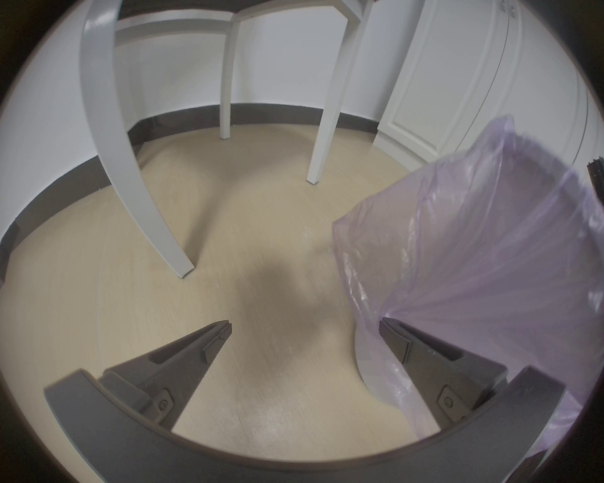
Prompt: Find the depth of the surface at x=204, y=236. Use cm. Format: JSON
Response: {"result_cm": 23.9}

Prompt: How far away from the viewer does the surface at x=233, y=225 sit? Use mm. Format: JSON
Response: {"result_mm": 263}

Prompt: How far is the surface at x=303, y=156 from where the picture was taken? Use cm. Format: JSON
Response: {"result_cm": 47.6}

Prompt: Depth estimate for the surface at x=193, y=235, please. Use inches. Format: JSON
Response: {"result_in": 9.3}

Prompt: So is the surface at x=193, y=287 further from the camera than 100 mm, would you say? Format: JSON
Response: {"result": true}

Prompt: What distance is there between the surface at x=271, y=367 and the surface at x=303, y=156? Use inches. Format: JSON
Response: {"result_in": 20.7}

